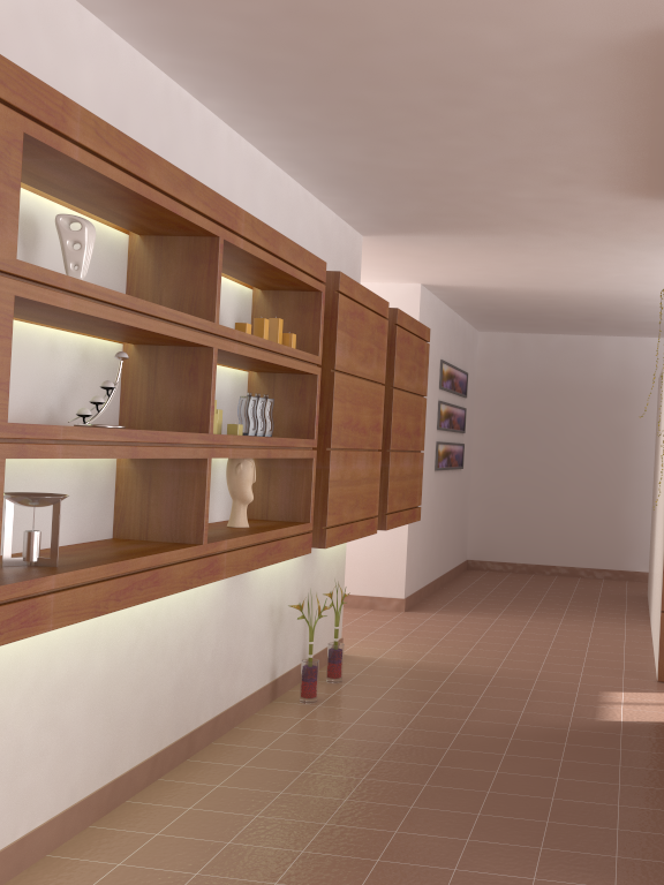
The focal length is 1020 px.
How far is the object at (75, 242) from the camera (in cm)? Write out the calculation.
Endpoints: (69, 213), (82, 278)
Physical size ~ 16.8 cm
Size in pixels = sqrt((82 - 69)**2 + (278 - 213)**2) = 66 px
Depth = focal length * physical size / size in pixels = 1020 * 16.8 / 66 = 259.6 cm
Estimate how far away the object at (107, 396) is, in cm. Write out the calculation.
Endpoints: (127, 352), (76, 427)
Physical size ~ 24.8 cm
Size in pixels = sqrt((127 - 76)**2 + (427 - 352)**2) = 91 px
Depth = focal length * physical size / size in pixels = 1020 * 24.8 / 91 = 278.0 cm
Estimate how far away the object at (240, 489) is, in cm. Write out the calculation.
Endpoints: (240, 458), (240, 528)
Physical size ~ 25.7 cm
Size in pixels = 528 - 458 = 70 px
Depth = focal length * physical size / size in pixels = 1020 * 25.7 / 70 = 374.5 cm
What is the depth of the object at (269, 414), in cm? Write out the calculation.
Endpoints: (269, 397), (268, 437)
Physical size ~ 15.5 cm
Size in pixels = sqrt((269 - 268)**2 + (437 - 397)**2) = 40 px
Depth = focal length * physical size / size in pixels = 1020 * 15.5 / 40 = 395.2 cm
